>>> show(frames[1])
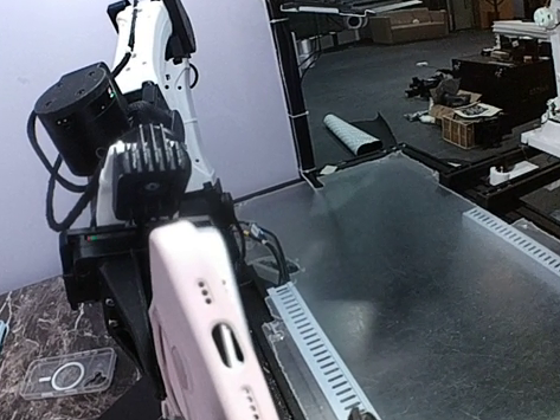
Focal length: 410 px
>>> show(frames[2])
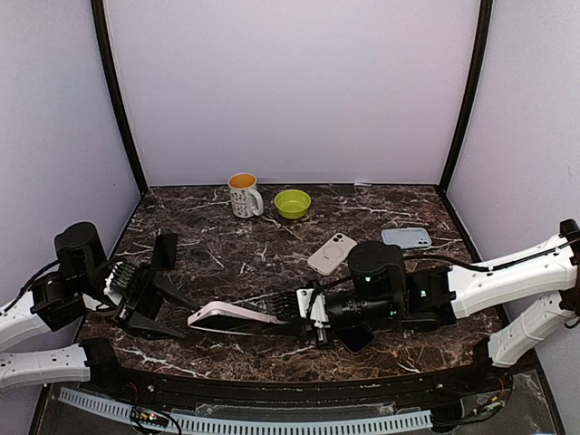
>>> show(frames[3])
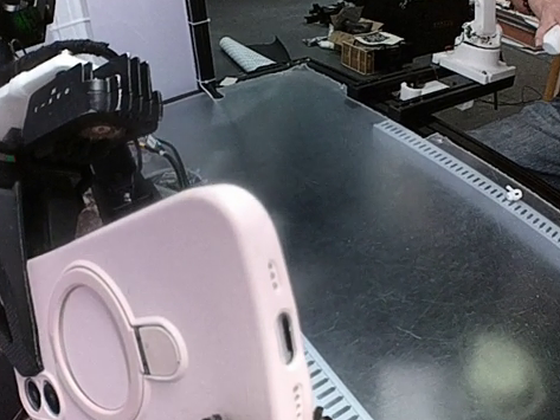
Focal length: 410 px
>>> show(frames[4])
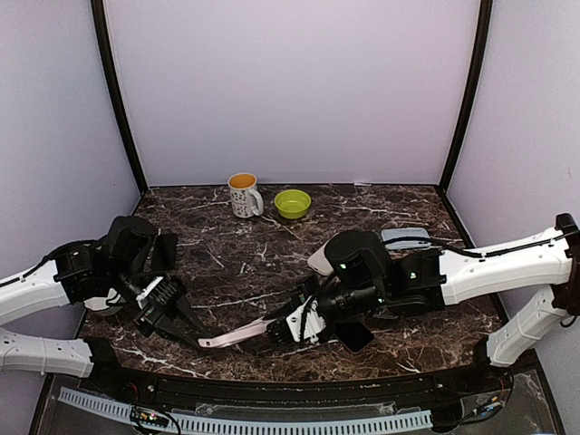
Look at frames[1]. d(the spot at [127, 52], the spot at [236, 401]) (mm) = 411
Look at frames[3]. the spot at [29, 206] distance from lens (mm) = 156
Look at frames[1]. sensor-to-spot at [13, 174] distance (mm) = 706
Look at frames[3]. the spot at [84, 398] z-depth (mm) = 122
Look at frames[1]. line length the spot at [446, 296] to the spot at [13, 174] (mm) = 816
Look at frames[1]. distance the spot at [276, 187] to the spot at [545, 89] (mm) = 3354
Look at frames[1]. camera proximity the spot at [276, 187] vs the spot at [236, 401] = spot at [236, 401]
